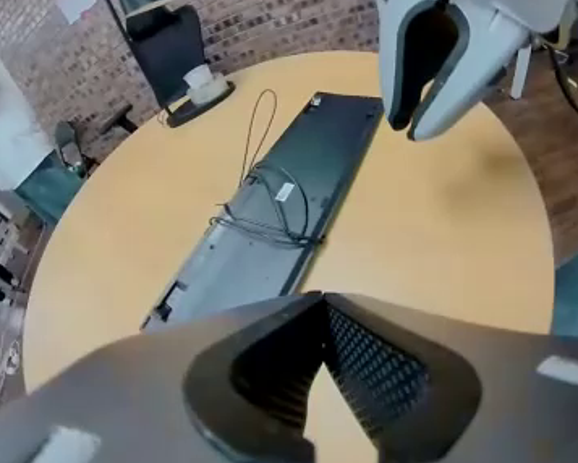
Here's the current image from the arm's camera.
[request] Need to know the nearer one: the spot at <212, 120> or the keyboard @ <274, 201>.
[reply] The keyboard @ <274, 201>.
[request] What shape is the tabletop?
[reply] Round
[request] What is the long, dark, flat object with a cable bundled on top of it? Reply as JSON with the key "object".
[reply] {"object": "keyboard"}
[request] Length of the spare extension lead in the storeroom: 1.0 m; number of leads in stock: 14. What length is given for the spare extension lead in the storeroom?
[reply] 1.0 m
[request] What distance is the spot at <153, 86> from the camera at?
[reply] About 1.157 meters.
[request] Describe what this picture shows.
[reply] A robot's wrist camera looks past its gripper jaws at an upside-down keyboard with its cable bundled on top, lying on a light wooden table, with another gripper at the upper right and a brick wall behind.
